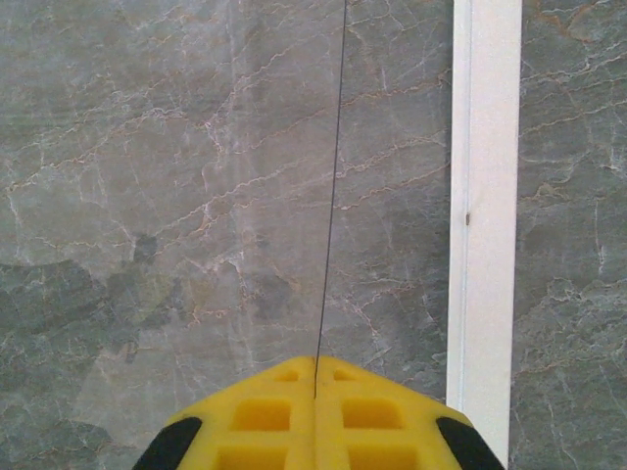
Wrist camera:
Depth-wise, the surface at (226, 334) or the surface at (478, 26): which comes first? The surface at (478, 26).
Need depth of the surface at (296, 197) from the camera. 195mm.
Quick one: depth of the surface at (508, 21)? 163mm.
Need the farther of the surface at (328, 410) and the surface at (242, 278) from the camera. The surface at (242, 278).
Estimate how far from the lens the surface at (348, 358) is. 194mm.
